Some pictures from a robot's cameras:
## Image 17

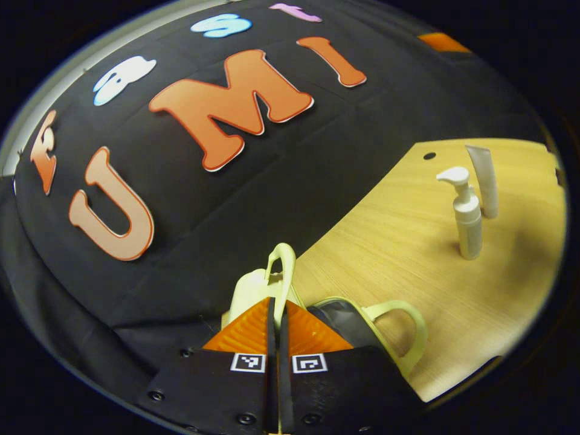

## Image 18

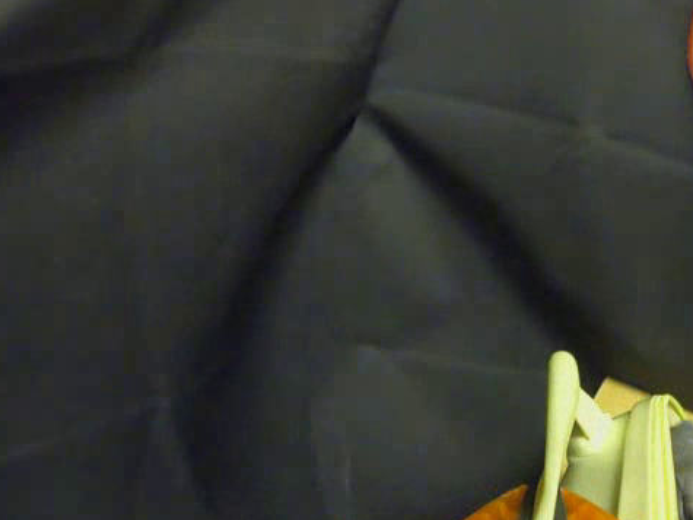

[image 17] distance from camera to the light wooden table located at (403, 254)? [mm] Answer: About 381 millimeters.
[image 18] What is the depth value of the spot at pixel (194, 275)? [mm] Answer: About 557 millimeters.
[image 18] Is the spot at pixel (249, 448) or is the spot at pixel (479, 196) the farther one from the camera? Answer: The spot at pixel (249, 448).
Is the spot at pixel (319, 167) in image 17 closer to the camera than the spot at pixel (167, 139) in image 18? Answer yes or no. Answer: No.
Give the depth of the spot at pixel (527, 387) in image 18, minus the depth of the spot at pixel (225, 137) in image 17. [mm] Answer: 133 millimeters.
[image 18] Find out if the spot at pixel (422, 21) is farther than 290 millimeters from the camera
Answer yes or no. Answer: Yes.
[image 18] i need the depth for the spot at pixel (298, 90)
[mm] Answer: About 553 millimeters.
